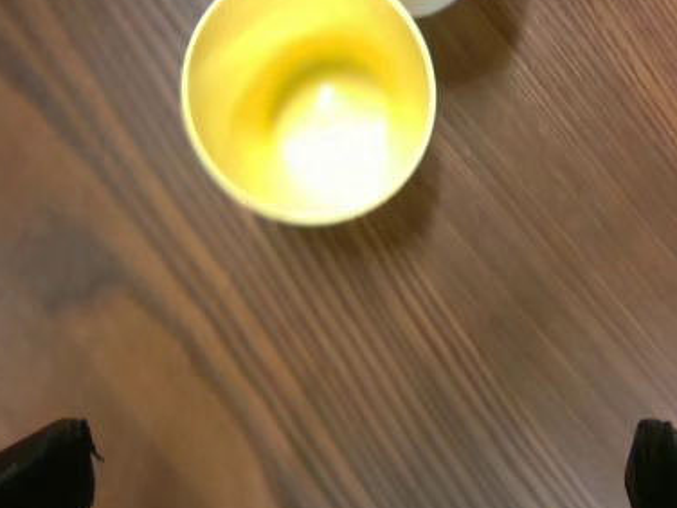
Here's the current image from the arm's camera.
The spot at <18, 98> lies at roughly 0.267 m from the camera.
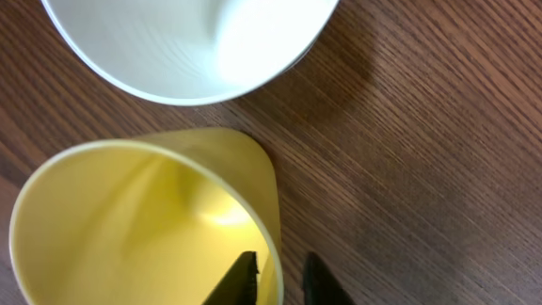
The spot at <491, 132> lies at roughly 0.137 m from the camera.
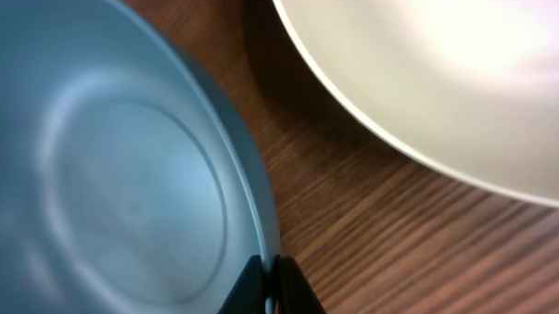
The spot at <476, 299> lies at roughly 0.129 m from the camera.
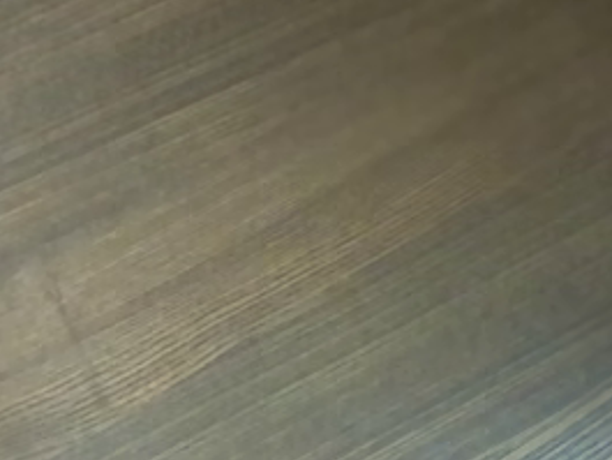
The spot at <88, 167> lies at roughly 0.413 m from the camera.
